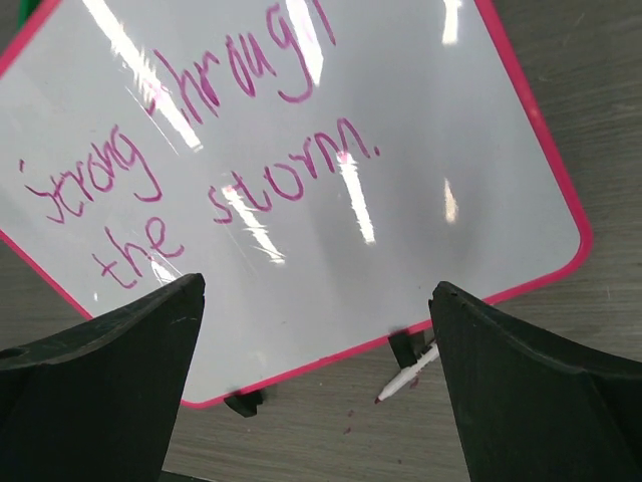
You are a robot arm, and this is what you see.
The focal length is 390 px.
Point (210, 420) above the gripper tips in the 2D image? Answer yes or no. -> no
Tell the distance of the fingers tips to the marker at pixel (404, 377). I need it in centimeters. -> 17.6
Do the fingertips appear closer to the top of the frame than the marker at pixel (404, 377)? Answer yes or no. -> yes
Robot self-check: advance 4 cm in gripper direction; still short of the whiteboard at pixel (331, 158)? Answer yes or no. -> yes
